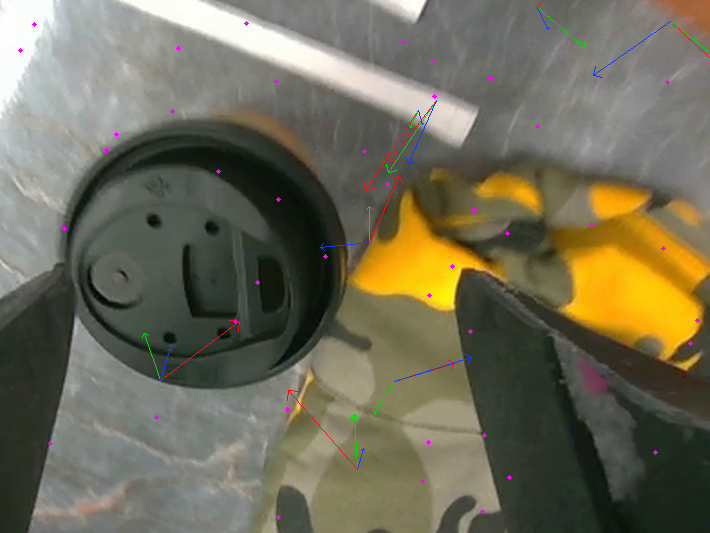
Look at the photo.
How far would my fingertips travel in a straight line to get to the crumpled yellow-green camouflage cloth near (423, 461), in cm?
19.1

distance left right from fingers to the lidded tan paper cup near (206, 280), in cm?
1.7 to the left

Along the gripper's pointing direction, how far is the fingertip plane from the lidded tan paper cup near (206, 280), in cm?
3.3

